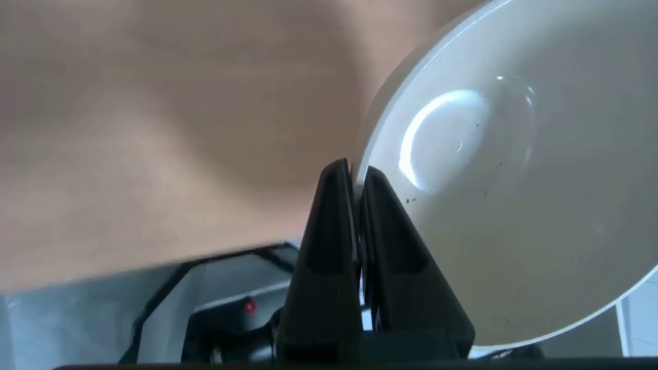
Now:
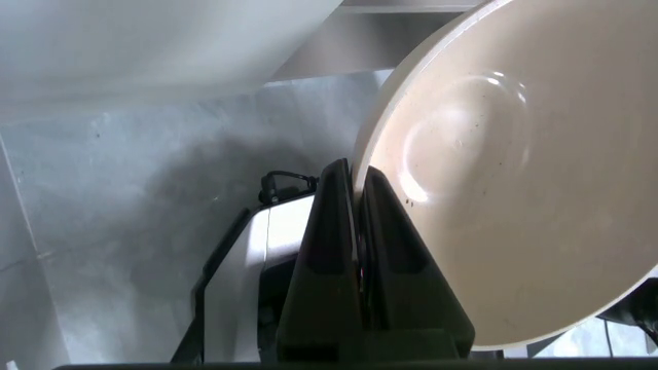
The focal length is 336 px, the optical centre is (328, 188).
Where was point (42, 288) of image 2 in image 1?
[5, 330]
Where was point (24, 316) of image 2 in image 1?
out of view
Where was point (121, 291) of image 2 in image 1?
[75, 335]
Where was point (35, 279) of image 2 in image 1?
[1, 323]
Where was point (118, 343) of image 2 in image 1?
out of view
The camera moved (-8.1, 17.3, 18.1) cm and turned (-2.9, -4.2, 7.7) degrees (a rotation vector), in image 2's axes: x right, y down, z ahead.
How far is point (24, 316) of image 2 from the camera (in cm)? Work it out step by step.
Match in image 1: out of view, so can't triangulate
Depth ≈ 51.2 cm
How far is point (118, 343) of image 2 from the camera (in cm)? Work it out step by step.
Match in image 1: out of view, so can't triangulate
Depth ≈ 66.1 cm
